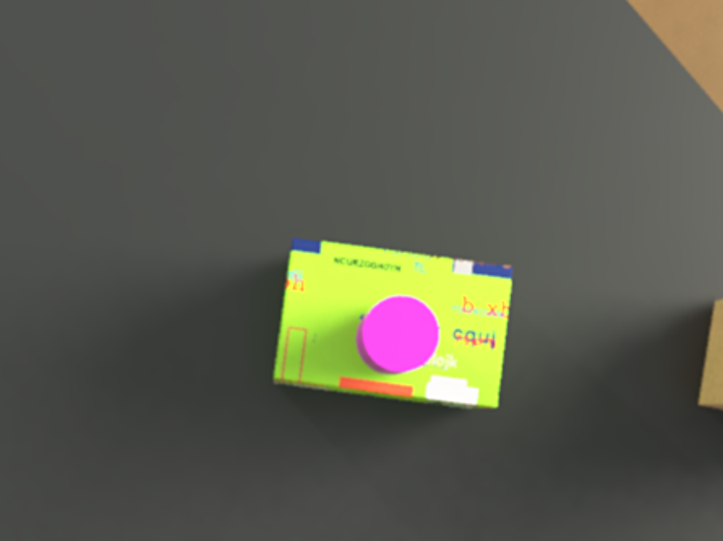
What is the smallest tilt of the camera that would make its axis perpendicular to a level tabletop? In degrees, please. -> About 7°
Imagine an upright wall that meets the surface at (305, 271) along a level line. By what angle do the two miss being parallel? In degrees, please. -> About 90°
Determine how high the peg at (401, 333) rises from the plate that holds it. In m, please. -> About 0.04 m
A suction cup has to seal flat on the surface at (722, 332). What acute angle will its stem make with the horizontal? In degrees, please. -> About 0°
